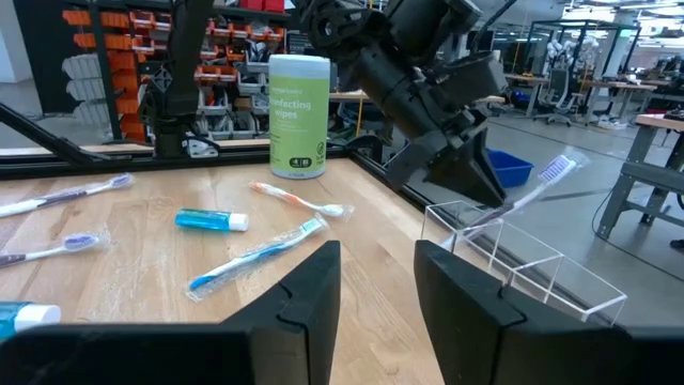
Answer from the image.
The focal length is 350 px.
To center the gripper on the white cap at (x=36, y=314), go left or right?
left

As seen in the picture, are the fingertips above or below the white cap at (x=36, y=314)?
above

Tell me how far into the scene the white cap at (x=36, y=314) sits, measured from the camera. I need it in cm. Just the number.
28.3

